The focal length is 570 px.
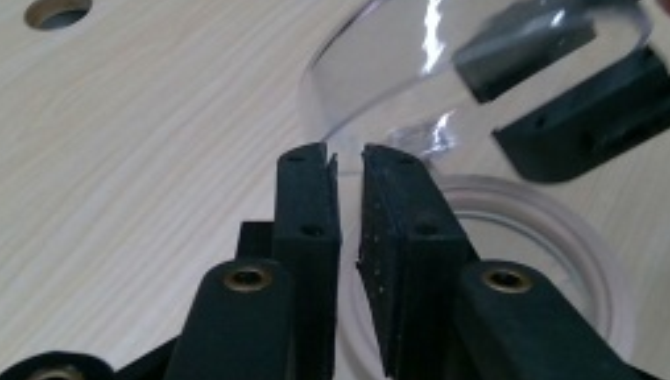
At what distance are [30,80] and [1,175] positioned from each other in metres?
0.080

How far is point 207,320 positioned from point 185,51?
33.3 cm

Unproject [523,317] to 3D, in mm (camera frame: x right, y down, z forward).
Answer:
(21, 14, 64)

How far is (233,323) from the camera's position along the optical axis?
0.212 feet

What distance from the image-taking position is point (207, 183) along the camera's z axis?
0.302 metres

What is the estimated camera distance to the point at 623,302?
0.158 metres

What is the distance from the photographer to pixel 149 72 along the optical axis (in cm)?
35.9

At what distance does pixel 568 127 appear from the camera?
13.5cm

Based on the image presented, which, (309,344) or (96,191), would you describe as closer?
(309,344)

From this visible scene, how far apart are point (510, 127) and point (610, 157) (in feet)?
0.078

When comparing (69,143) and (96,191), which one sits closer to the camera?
(96,191)

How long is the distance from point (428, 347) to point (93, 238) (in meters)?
0.245

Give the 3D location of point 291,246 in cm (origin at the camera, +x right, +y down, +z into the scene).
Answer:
(-0.6, 0.8, 7.7)

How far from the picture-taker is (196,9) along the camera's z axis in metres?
0.397

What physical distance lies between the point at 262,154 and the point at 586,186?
169 millimetres

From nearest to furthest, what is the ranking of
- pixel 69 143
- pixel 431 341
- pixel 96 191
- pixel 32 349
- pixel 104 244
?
pixel 431 341 → pixel 32 349 → pixel 104 244 → pixel 96 191 → pixel 69 143

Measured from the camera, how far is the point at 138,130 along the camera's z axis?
32.8 centimetres

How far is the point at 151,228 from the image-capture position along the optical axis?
11.24 inches

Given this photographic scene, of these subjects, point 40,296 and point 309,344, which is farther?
point 40,296

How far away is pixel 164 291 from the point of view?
26.3 centimetres

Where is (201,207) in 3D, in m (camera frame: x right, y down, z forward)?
(-0.069, 0.009, 0.293)

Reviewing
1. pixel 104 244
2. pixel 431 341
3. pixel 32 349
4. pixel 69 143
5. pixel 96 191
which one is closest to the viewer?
pixel 431 341

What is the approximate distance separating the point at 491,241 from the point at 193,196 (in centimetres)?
17.0
